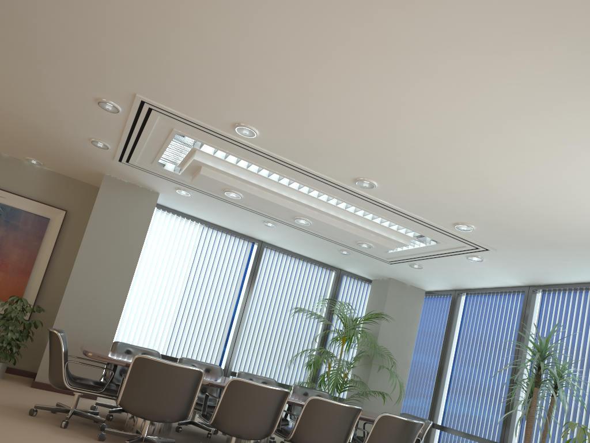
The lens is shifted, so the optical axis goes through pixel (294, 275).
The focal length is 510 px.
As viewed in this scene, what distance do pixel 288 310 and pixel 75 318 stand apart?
11.7 feet

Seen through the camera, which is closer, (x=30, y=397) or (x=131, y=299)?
(x=30, y=397)

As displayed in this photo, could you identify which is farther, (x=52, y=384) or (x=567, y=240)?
(x=567, y=240)

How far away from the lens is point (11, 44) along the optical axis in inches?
165

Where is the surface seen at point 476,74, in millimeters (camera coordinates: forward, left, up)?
(3113, -1114, 1229)

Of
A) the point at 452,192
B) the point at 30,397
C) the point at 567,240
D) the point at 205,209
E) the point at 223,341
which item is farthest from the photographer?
the point at 223,341

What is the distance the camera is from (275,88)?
385cm

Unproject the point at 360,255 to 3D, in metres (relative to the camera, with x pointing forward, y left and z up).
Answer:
(8.10, -1.04, 0.32)

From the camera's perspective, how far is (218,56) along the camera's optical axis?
3621mm

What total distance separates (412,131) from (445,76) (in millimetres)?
772

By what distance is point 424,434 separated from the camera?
21.4 feet

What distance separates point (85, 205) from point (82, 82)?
144 inches

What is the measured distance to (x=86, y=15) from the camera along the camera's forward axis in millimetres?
3536

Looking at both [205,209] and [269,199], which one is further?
[205,209]

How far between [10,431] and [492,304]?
679 centimetres

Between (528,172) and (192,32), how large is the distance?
2798 millimetres

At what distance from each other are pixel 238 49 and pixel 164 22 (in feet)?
1.67

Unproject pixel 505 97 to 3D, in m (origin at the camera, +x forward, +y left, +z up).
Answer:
(3.26, -1.35, 1.14)

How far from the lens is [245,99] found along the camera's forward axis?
4124mm

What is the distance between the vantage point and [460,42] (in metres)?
2.88

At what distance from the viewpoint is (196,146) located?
541 cm

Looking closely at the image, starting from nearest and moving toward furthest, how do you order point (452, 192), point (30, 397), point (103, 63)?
point (103, 63), point (452, 192), point (30, 397)

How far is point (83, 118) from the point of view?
17.7 ft
